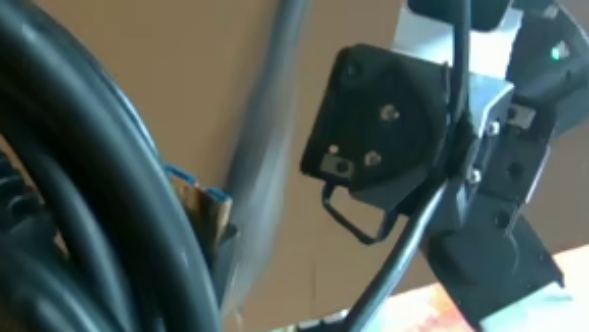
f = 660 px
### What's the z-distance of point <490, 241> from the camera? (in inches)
15.1 in

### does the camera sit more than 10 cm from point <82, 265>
No

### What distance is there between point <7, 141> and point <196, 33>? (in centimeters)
82.9 cm

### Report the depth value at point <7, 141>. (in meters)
0.071 m

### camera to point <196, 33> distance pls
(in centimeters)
87.7 cm

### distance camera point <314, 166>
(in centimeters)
33.4 cm

